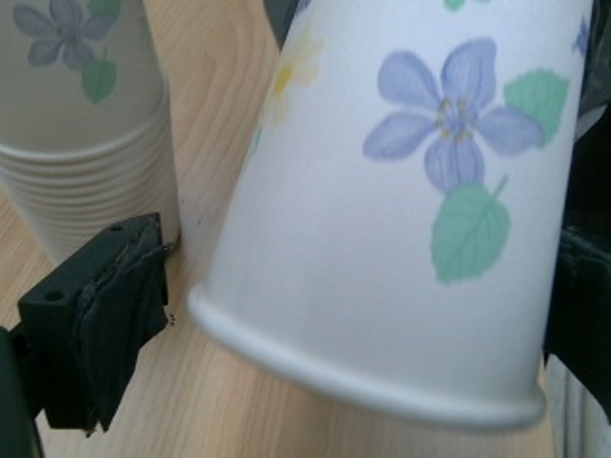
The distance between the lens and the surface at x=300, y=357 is 6 centimetres.
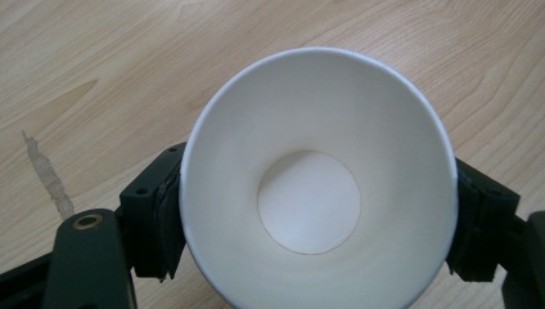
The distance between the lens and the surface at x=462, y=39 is 17 centimetres.
